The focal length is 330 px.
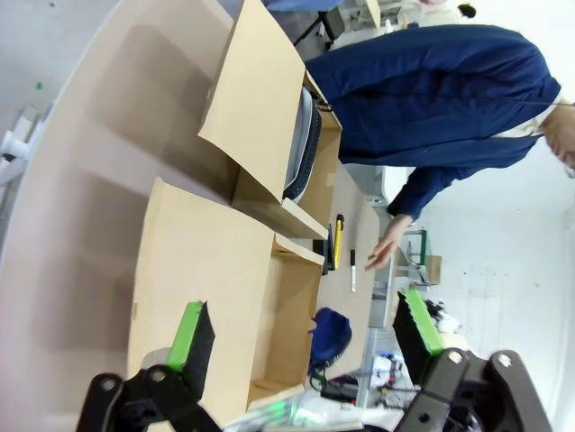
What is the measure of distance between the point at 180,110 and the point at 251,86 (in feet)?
0.327

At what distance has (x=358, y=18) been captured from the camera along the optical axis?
2434 mm

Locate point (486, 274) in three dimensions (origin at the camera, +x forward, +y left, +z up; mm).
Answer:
(3097, -2183, -636)

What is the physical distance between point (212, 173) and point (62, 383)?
32.4 cm

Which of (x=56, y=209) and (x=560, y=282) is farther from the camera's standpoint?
(x=560, y=282)

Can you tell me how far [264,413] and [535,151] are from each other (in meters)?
3.170

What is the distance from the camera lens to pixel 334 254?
838mm

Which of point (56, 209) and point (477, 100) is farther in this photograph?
point (477, 100)

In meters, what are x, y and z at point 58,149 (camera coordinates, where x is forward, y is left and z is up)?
(0.248, 0.214, 0.063)

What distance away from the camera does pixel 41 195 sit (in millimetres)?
236

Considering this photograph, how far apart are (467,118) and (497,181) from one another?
292.5cm

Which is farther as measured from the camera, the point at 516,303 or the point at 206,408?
the point at 516,303

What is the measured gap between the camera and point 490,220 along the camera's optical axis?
10.783 ft

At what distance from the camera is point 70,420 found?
0.234 m

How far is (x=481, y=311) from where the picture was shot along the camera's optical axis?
2971 millimetres

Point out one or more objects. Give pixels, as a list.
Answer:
- yellow cutter [339,238]

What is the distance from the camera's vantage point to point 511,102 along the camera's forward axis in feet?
1.907

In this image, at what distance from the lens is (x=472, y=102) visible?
2.023 ft
